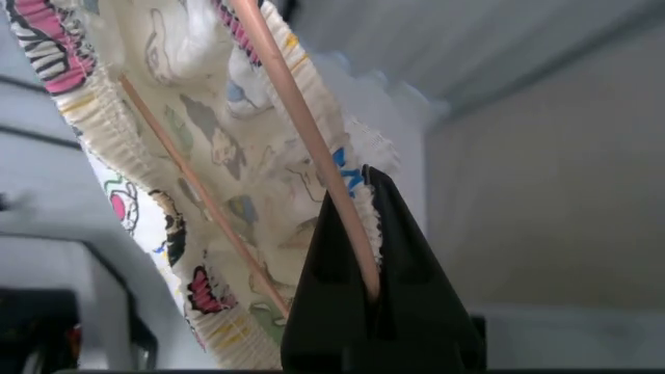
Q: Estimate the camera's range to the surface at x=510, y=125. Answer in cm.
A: About 125 cm.
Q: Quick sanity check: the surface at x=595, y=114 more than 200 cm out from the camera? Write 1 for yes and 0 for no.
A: 0
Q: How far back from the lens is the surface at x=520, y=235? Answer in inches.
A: About 44 in from the camera.
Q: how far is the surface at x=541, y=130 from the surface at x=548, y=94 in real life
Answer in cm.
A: Approximately 13 cm.
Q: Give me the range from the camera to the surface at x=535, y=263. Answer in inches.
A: Maybe 42 in.
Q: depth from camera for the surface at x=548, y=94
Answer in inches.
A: Maybe 45 in.
